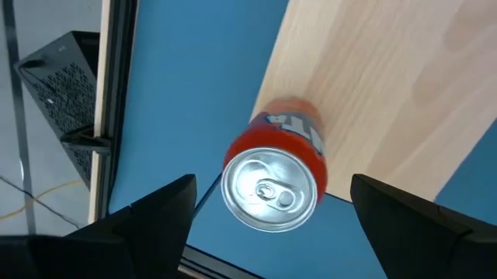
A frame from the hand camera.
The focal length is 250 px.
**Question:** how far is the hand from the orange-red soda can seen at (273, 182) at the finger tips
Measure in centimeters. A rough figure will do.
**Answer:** 4 centimeters

